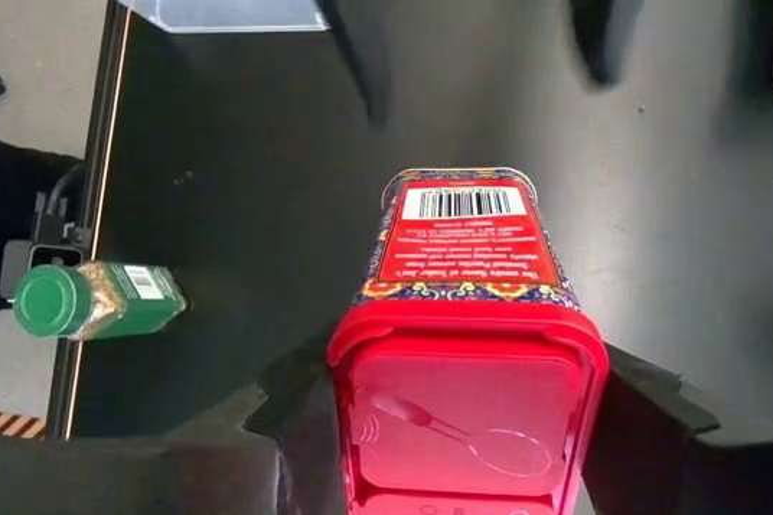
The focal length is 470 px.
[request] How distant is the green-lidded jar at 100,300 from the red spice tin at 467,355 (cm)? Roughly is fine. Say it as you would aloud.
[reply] thirty-one centimetres
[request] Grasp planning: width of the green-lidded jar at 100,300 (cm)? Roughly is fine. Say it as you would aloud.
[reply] five centimetres
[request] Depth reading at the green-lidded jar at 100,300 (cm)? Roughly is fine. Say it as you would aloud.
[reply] thirty centimetres
